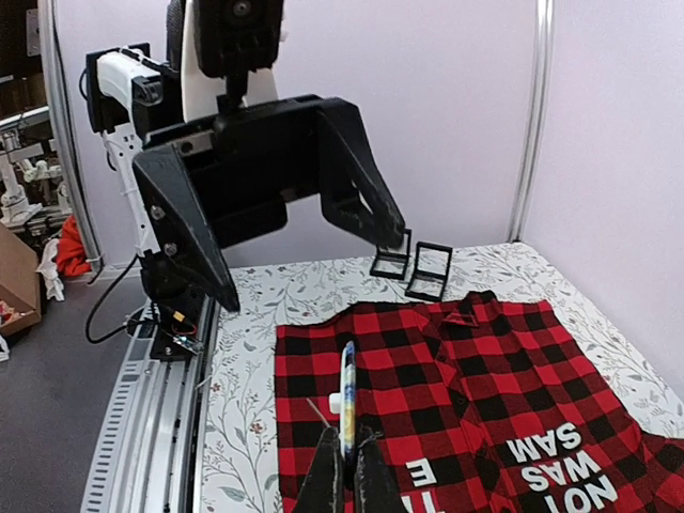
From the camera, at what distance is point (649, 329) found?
1.555ft

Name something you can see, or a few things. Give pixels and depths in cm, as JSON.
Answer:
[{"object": "thin round disc", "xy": [347, 399], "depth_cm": 8.6}]

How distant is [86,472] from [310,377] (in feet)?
1.10

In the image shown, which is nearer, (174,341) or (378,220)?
(378,220)

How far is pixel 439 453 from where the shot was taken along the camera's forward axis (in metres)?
0.37

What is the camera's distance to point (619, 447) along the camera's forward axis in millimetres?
331

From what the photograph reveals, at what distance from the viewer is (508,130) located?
29.36 inches

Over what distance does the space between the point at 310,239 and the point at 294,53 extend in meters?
0.38

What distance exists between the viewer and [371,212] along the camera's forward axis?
0.16m

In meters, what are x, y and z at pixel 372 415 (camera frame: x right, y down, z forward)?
(0.036, 0.201, 0.425)

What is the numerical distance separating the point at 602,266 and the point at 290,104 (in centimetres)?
69.0

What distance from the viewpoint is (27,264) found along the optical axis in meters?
0.56

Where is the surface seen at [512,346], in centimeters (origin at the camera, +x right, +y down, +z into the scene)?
(26.6, 14.6, 52.1)

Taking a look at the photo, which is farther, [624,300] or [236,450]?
[624,300]

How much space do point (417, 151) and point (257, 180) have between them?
2.006ft

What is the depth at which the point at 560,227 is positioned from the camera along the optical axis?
712mm

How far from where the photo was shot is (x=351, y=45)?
1.983ft

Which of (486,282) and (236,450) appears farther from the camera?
(486,282)
